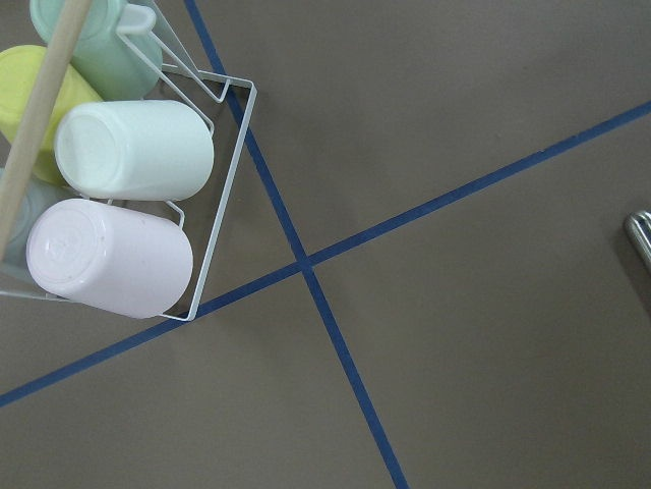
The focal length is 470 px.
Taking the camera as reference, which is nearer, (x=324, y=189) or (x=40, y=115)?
(x=40, y=115)

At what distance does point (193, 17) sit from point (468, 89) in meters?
0.276

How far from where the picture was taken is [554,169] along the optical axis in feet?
1.363

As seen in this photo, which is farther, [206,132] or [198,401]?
[198,401]

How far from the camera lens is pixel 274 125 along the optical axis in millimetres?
444

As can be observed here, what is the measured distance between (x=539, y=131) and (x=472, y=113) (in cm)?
6.1

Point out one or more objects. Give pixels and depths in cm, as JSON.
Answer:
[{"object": "cup rack", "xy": [230, 164], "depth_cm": 44.0}]

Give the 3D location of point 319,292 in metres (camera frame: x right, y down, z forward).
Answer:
(-0.005, 0.040, 0.416)

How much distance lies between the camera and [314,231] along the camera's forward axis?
42.5 centimetres

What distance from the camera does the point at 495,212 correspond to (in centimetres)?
41.4

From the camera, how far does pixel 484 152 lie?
1.389 feet

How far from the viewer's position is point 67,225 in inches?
10.73

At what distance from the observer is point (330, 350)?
0.407 metres

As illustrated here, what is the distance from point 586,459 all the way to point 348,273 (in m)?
0.242

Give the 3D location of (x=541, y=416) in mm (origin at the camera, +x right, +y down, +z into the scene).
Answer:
(176, 137, 385)

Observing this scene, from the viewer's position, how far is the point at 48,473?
41.1 centimetres

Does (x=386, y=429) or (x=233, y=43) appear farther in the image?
(x=233, y=43)

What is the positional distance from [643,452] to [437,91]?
34.7 cm
